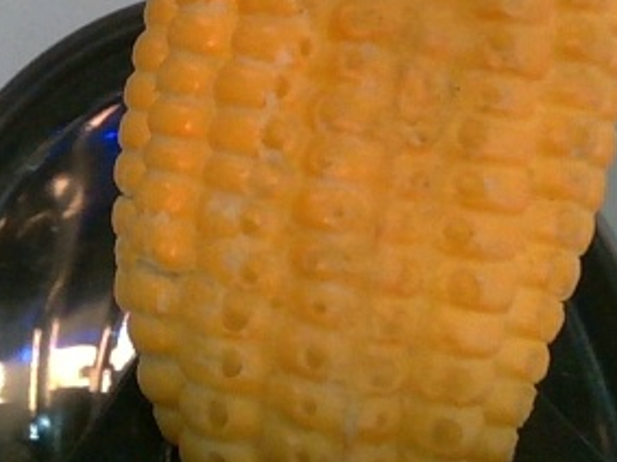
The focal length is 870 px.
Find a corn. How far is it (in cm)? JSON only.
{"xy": [393, 123], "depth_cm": 6.9}
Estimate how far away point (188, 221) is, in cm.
7.3
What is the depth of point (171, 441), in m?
0.072
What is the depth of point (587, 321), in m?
0.151
